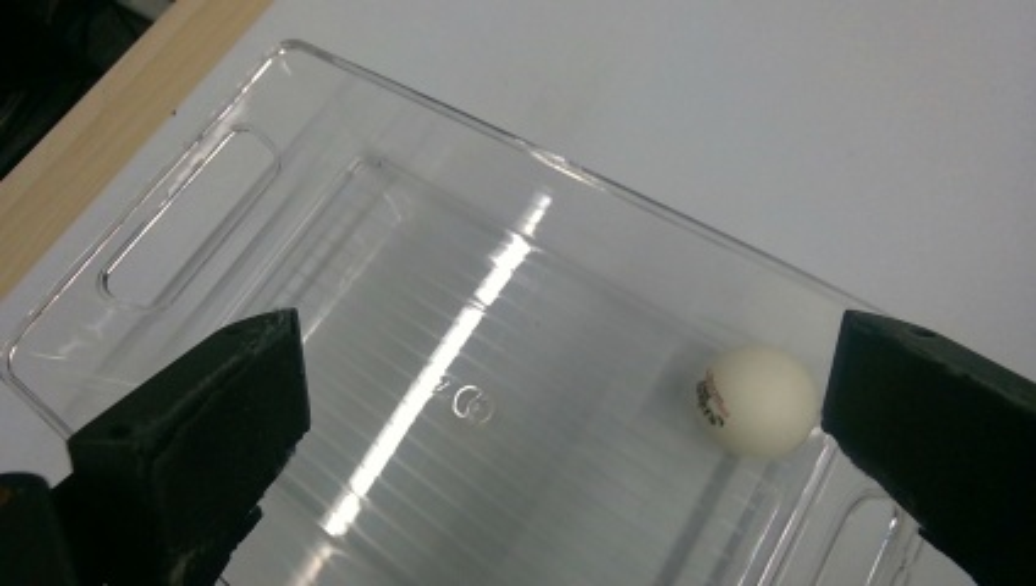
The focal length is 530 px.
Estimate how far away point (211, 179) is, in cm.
29.4
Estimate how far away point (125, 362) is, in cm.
26.5
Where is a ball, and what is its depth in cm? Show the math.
Position in the image: (763, 399)
Edge pixels: (726, 353), (791, 451)
Span in the image = sqrt((791 - 726)^2 + (451 - 353)^2) = 118 px
True span: about 3.8 cm
Distance from the camera = focal length * true span / span in the image = 530 * 3.8 / 118 = 17.1 cm
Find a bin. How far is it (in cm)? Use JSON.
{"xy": [489, 245], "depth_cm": 25.5}
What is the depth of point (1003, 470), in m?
0.062
